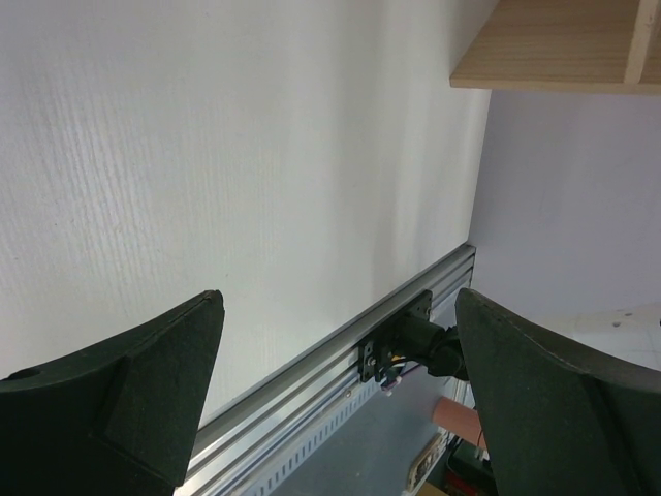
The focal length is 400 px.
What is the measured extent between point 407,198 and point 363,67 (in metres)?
0.199

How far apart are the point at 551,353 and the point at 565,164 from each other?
71.7cm

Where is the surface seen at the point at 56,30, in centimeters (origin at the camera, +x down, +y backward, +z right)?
(-10.7, -19.6, -13.7)

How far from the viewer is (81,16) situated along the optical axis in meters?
0.203

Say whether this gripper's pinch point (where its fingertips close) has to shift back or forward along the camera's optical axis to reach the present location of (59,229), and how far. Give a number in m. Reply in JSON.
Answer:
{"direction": "forward", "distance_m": 0.071}

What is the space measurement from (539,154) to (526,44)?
233mm

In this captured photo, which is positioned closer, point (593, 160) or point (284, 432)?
point (284, 432)

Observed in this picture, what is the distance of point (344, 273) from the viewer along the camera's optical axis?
1.537ft

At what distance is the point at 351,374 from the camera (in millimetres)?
543

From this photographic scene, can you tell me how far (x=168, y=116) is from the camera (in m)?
0.253

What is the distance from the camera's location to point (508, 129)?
724mm

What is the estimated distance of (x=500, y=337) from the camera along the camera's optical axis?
0.106 metres

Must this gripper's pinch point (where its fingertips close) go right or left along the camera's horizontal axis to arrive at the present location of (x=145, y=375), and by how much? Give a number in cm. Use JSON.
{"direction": "left", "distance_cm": 4.5}

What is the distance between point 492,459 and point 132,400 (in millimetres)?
96

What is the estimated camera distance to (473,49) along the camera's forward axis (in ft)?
1.861

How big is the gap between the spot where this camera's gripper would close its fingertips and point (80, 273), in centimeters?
17.4

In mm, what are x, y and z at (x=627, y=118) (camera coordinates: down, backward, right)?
(-201, -615, 450)

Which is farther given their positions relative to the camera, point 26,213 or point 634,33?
point 634,33

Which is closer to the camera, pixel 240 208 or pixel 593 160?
pixel 240 208

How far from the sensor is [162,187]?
0.262 metres

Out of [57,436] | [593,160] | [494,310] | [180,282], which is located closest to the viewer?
[57,436]

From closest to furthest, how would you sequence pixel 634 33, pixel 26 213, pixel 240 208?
1. pixel 26 213
2. pixel 240 208
3. pixel 634 33

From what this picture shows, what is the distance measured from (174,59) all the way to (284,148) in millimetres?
114

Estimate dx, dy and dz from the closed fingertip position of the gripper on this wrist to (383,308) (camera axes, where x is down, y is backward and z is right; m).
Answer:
(0.065, -0.419, 0.067)

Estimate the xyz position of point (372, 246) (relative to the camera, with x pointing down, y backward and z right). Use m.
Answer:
(-0.003, -0.503, 0.046)

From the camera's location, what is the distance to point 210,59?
264 millimetres

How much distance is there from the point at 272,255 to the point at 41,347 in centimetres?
18.1
